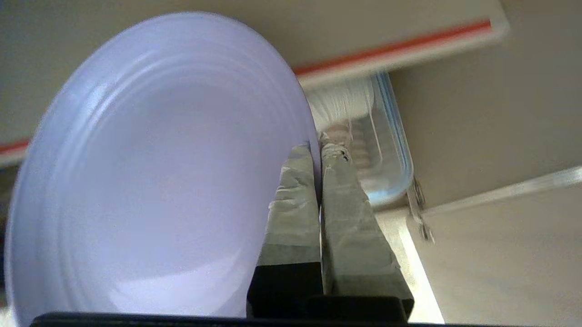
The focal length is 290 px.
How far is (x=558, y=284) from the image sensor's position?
0.205 metres

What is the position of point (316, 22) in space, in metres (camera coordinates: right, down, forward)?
(0.018, -0.107, 0.217)

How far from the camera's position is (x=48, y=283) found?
0.169m

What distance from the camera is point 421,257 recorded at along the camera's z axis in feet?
1.802

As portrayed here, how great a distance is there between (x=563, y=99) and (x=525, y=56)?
36mm

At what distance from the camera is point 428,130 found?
1.157ft

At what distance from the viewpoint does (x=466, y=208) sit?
1.015 ft

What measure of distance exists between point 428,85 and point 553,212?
0.183m

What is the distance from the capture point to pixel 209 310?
0.506ft

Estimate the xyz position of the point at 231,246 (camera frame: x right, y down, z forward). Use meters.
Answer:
(-0.034, 0.045, 0.160)

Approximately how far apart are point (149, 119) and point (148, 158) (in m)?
0.025

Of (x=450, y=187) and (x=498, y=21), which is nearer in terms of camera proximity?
(x=498, y=21)

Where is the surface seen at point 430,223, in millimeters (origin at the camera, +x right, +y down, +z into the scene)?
(210, 89, 440)

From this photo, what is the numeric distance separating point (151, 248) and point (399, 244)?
1.874 feet

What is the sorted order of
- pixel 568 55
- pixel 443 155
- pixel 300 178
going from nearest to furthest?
pixel 300 178
pixel 568 55
pixel 443 155

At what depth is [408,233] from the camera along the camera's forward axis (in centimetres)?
63.2

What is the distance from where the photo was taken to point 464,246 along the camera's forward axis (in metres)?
0.345

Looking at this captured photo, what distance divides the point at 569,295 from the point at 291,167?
228 millimetres

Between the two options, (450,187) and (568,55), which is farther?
(450,187)

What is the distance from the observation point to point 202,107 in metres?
0.173

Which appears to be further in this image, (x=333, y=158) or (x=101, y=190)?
(x=101, y=190)

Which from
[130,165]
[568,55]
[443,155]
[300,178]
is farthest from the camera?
[443,155]

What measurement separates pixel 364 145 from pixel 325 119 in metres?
0.070
